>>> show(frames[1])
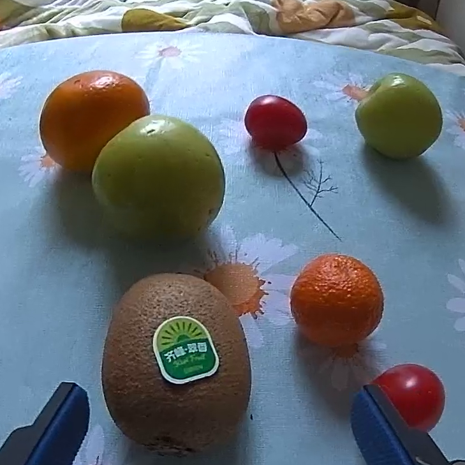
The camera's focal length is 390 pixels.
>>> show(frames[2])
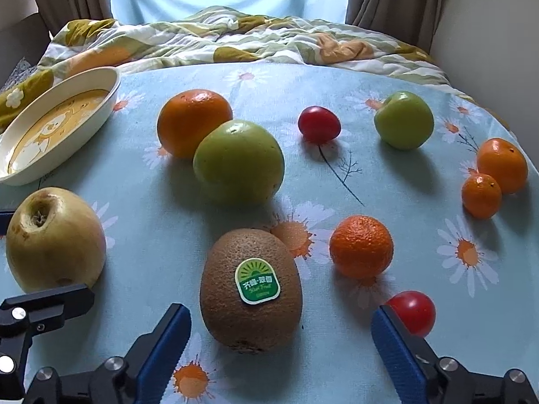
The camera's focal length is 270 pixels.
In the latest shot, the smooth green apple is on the right.
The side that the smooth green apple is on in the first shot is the right.
